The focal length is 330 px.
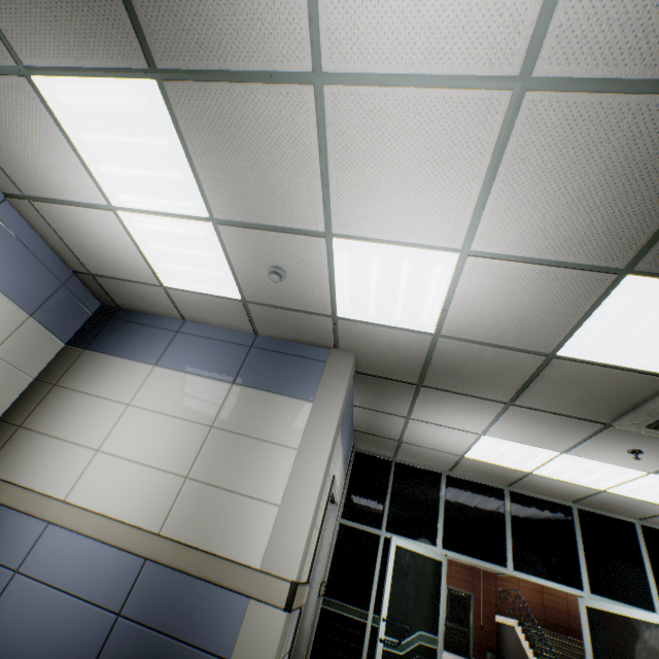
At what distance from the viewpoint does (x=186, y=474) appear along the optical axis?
307 centimetres

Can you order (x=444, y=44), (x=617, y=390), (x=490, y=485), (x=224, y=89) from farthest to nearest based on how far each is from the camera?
(x=490, y=485) > (x=617, y=390) > (x=224, y=89) > (x=444, y=44)

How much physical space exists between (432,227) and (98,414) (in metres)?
3.75

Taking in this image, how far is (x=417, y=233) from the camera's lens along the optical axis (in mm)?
2318

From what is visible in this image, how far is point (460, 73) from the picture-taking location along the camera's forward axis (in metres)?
1.58

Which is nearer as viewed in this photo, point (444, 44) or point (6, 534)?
point (444, 44)

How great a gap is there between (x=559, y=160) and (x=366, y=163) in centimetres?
104

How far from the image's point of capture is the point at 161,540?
2.72 metres

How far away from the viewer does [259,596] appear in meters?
2.46

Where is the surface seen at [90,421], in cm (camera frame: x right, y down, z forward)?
(-250, 96, 345)

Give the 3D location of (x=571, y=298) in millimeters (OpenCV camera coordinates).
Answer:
(1767, -229, 2400)

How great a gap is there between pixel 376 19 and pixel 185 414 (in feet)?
11.3

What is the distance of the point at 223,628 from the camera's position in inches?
94.6

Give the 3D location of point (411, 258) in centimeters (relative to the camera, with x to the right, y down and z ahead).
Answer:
(62, -54, 251)

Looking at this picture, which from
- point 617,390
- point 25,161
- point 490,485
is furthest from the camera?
point 490,485

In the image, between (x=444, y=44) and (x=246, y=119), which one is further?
(x=246, y=119)

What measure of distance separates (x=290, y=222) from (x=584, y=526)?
6.75 m

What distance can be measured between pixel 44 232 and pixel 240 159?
275 centimetres

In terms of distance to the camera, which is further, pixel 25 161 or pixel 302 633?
pixel 302 633

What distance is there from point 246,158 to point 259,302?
1.53 meters

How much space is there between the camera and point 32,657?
2.37 m

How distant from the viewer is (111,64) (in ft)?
6.46

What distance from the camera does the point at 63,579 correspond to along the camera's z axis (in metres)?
2.64
